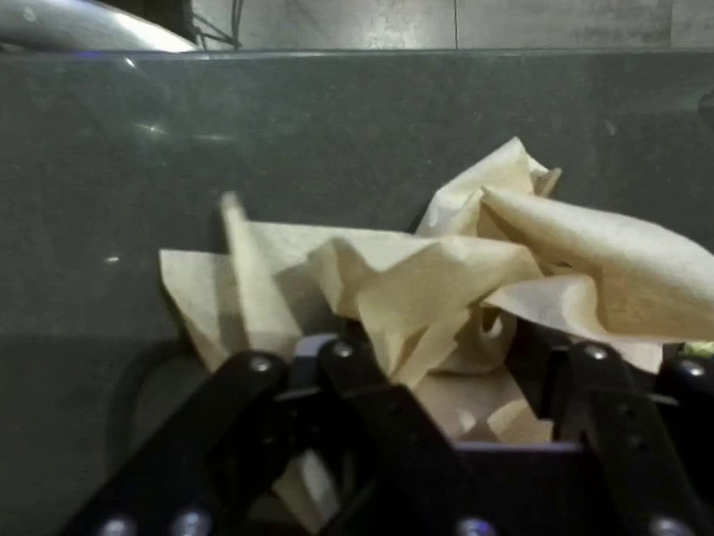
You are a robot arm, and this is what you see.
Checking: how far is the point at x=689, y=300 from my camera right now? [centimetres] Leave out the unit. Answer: 14.0
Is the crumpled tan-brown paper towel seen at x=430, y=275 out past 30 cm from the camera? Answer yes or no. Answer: no
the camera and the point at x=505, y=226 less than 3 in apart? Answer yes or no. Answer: no
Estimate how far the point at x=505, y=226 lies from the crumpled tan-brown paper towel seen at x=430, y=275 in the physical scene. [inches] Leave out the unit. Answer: 1.4
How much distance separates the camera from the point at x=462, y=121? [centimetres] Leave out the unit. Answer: 18.4
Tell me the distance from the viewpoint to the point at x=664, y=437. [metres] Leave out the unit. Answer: 0.092
